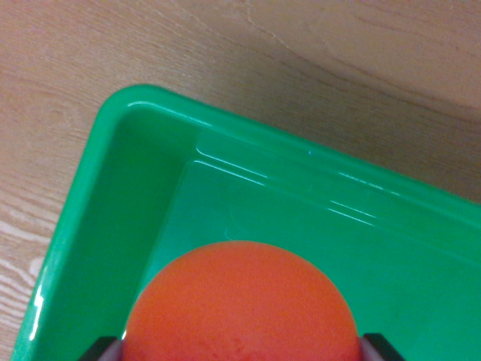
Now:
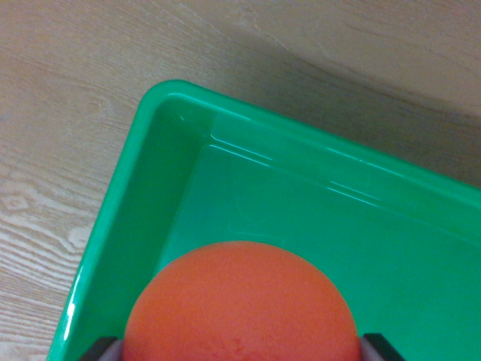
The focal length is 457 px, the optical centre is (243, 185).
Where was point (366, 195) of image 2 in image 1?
[381, 220]
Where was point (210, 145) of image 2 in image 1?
[195, 161]
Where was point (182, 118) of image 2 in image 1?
[156, 131]
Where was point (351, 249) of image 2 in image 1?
[363, 284]
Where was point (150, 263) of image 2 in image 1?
[124, 302]
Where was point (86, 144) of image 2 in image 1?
[49, 160]
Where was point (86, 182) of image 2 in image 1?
[50, 204]
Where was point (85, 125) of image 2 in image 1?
[47, 137]
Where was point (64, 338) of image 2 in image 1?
out of view
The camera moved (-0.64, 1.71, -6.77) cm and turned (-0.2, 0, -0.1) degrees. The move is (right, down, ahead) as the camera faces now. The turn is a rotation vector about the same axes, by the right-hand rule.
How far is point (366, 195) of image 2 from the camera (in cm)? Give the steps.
In image 1: (381, 220)
Lens distortion: small
Without the rotation = (381, 220) rotated by (0.2, 0, 0.1) degrees = (381, 219)
Shift in y = 219 - 195 = 24 px
Pixels from centre = 219 - 185 = 34 px
Depth = (focal length × move down - pixels from centre × move ahead) / shift = (457 × 1.71 - 34 × (-6.77)) / 24 = (781.47 - (-230.18)) / 24 = 1011.65 / 24 = 42.2 cm
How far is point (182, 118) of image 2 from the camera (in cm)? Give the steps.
In image 1: (156, 131)
Lens distortion: small
Without the rotation = (156, 131) rotated by (0.2, 0, 0.1) degrees = (156, 129)
Shift in x = 156 - 182 = -26 px
Pixels from centre = 156 - 243 = -87 px
Depth = (focal length × move right - pixels from centre × move ahead) / shift = (457 × (-0.64) - (-87) × (-6.77)) / (-26) = (-292.48 - 588.99) / (-26) = -881.47 / (-26) = 33.9 cm
